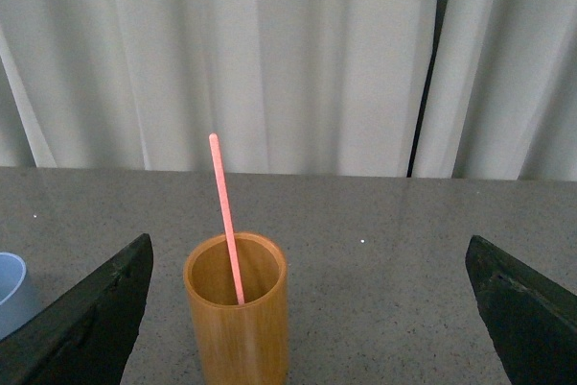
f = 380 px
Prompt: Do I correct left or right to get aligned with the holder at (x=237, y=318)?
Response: Left

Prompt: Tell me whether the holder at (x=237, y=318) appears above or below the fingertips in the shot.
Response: Below

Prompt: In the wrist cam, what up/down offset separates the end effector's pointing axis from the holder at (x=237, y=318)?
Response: 16.0 centimetres down

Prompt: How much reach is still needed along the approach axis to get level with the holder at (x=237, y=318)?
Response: 9.9 centimetres

